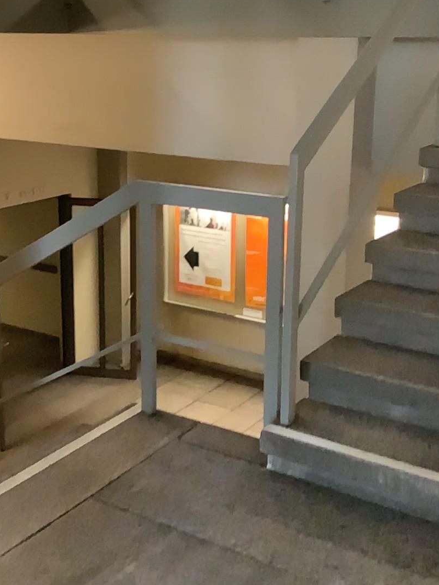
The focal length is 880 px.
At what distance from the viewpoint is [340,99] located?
307 cm

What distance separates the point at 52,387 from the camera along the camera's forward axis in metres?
3.60

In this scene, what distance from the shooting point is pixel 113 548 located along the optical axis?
102 inches

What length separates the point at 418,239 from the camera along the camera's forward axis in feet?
11.9

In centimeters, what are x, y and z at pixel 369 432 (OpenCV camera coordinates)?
(50, 47, 298)

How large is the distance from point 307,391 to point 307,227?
1.93 feet

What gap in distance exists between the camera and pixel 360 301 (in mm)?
3462

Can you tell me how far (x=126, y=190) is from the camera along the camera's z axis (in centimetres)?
335

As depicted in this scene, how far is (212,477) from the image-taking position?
3003 millimetres

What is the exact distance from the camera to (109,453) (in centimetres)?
315

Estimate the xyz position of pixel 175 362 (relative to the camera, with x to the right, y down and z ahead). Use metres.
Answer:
(-0.17, 0.28, 3.51)

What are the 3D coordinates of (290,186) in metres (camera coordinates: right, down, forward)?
(0.24, -0.36, 3.00)

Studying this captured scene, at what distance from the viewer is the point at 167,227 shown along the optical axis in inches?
131
